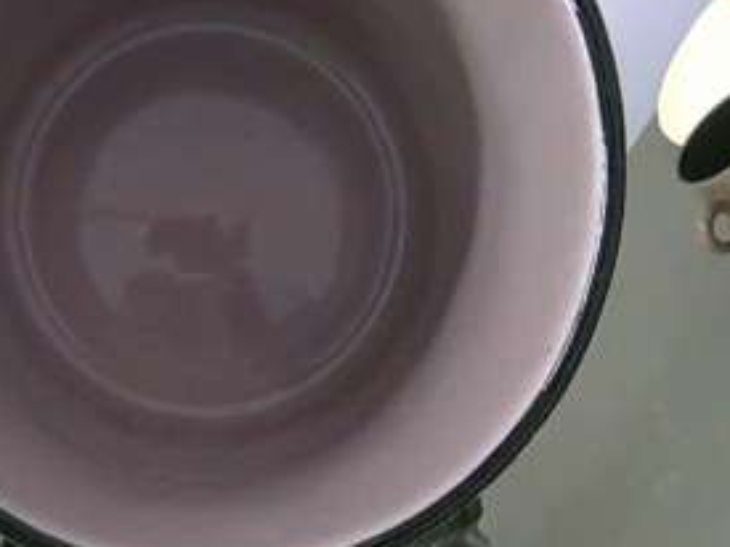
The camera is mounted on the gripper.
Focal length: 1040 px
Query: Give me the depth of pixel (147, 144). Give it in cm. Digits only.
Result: 16.0
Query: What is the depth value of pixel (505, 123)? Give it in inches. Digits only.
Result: 5.4
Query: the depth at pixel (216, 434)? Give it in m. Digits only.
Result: 0.157
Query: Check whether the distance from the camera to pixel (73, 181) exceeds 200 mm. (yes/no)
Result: No.
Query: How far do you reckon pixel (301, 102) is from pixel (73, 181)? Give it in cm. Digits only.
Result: 3.7
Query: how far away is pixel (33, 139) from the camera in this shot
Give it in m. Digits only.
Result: 0.151
